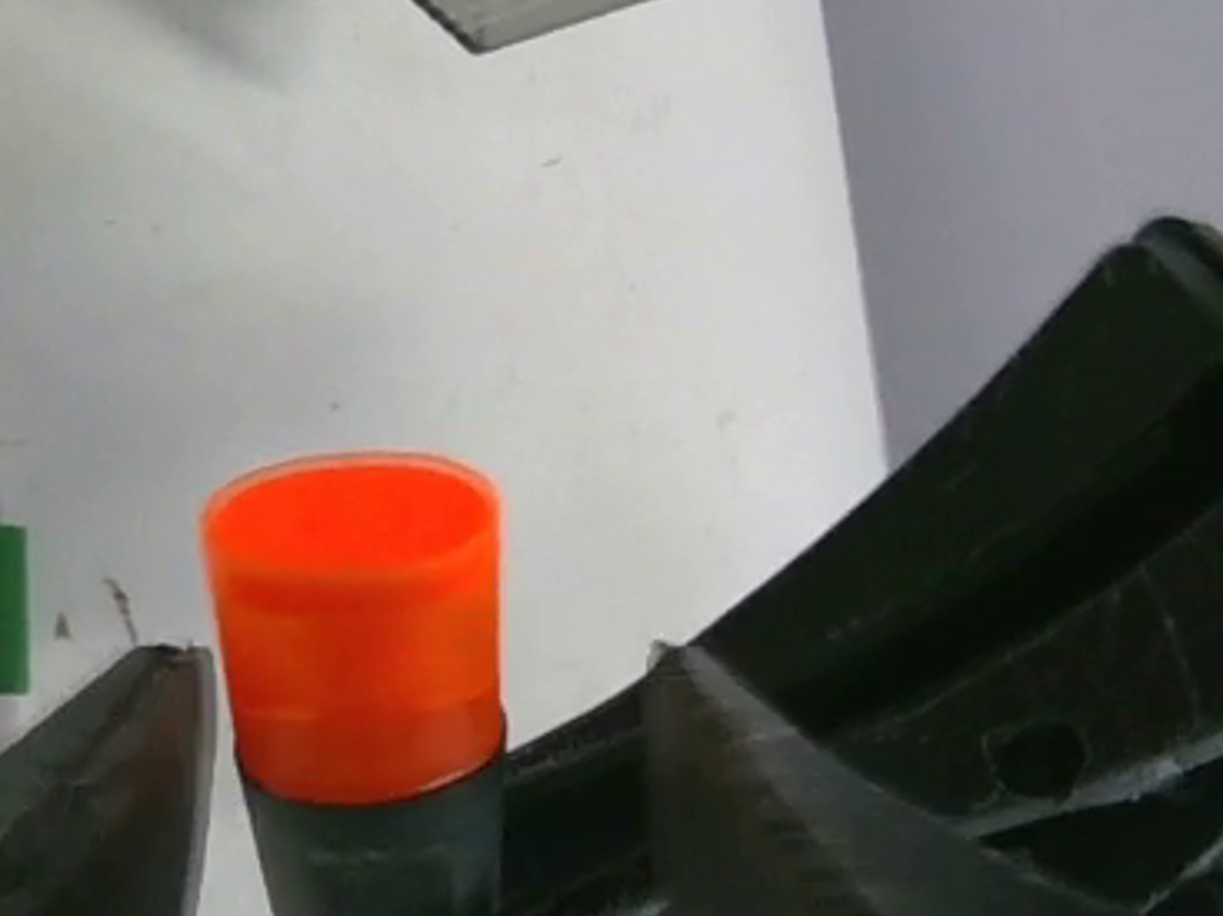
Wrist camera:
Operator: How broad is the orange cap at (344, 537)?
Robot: Close to 1.0 inches.
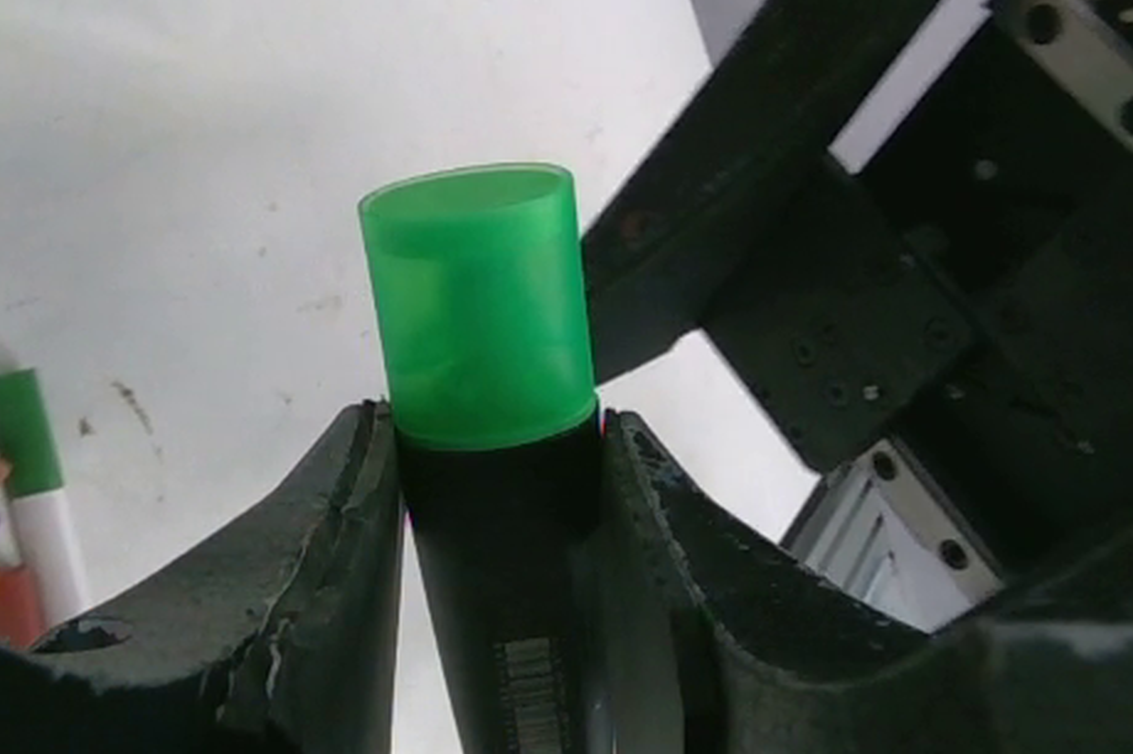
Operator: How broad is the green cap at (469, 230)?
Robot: Close to 1.0 inches.
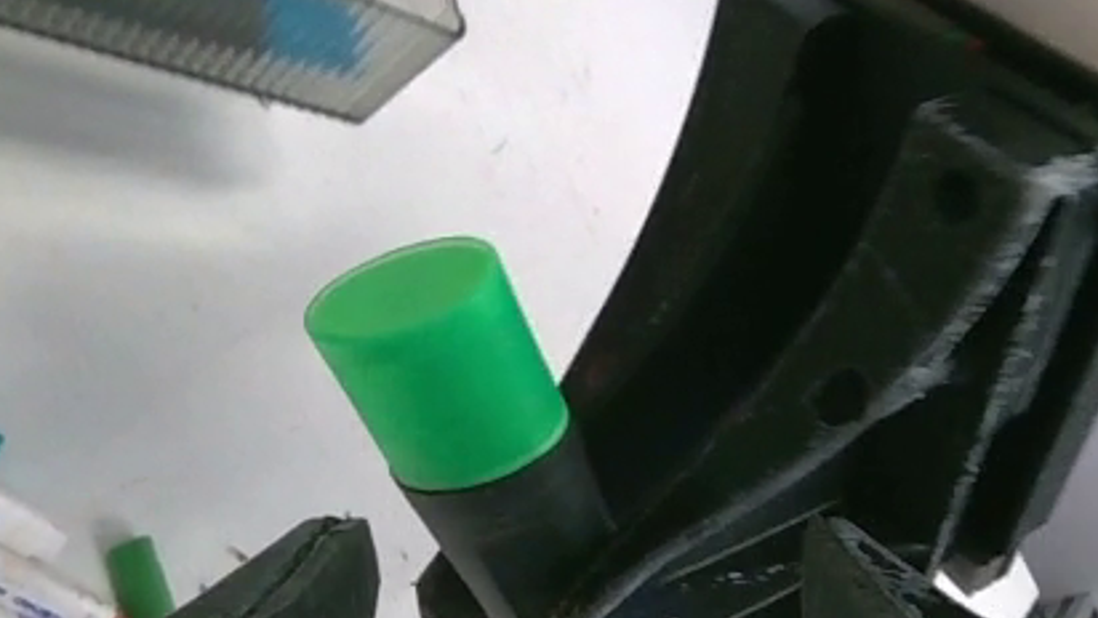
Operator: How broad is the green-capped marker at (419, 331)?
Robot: Close to 1.0 inches.
